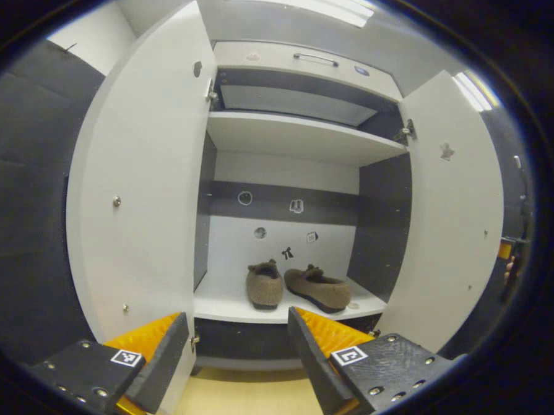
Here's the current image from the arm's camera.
> Camera-to-shoe cabinet @ (296, 137) range?
0.474 meters
> Which of these two is further from the camera: the bottom shelf @ (231, 308), the spot at (231, 139)?
The spot at (231, 139)
> Depth of the spot at (154, 339) from the viewer?
0.079 meters
